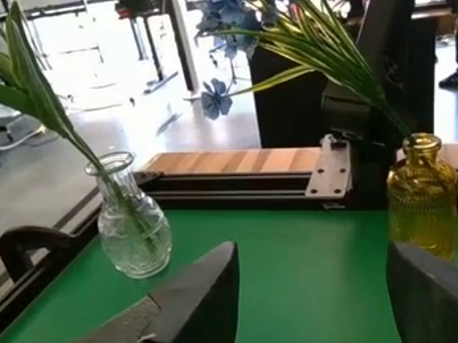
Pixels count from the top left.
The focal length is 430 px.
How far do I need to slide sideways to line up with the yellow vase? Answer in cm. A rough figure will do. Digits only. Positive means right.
12
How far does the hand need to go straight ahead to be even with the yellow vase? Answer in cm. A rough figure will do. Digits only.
26
